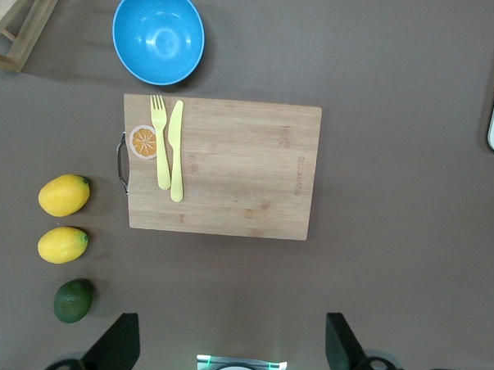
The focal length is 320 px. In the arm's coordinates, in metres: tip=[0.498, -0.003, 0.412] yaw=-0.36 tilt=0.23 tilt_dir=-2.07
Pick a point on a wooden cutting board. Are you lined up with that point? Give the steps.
Wooden cutting board: pixel (249, 151)
Going straight down, the gripper lands at: (254, 163)
Offset right in the picture ≈ -0.008 m
Offset up in the picture ≈ 0.022 m
Picture right, in the arm's axes = (cos(yaw), sin(yaw)) = (cos(-0.36), sin(-0.36)) = (0.936, -0.352)
Picture up, in the arm's axes = (-sin(yaw), cos(yaw)) = (0.352, 0.936)
Move = offset right * picture right + offset up * picture up = -0.008 * (0.936, -0.352) + 0.022 * (0.352, 0.936) = (0.000, 0.023) m
New position = tip + move = (0.498, -0.003) + (0.000, 0.023) = (0.498, 0.020) m
Distance to move = sqrt(0.000^2 + 0.023^2) = 0.023 m
Lined up (within 0.02 m)? 0.023 >= 0.02, so no
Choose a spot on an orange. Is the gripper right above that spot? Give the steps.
Orange: pixel (142, 139)
Going straight down, the gripper lands at: (254, 163)
Offset right in the picture ≈ -0.188 m
Offset up in the picture ≈ 0.047 m
Picture right, in the arm's axes = (cos(yaw), sin(yaw)) = (cos(-0.36), sin(-0.36)) = (0.936, -0.352)
Picture up, in the arm's axes = (-sin(yaw), cos(yaw)) = (0.352, 0.936)
Move = offset right * picture right + offset up * picture up = -0.188 * (0.936, -0.352) + 0.047 * (0.352, 0.936) = (-0.159, 0.110) m
New position = tip + move = (0.498, -0.003) + (-0.159, 0.110) = (0.339, 0.107) m
Distance to move = sqrt((-0.159)^2 + 0.110^2) = 0.193 m
Lined up (within 0.02 m)? 0.193 >= 0.02, so no
